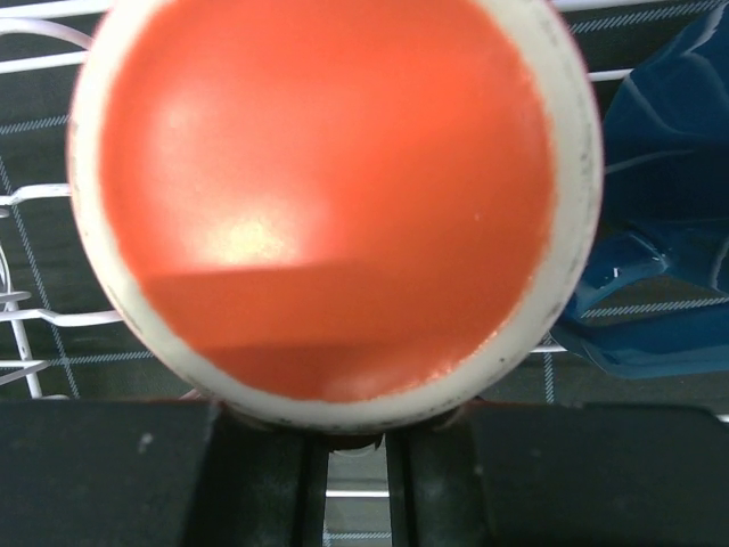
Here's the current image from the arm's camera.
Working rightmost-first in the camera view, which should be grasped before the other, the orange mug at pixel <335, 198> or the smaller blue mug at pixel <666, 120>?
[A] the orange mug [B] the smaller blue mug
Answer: B
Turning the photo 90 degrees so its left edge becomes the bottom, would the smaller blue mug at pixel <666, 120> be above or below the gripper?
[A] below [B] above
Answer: B
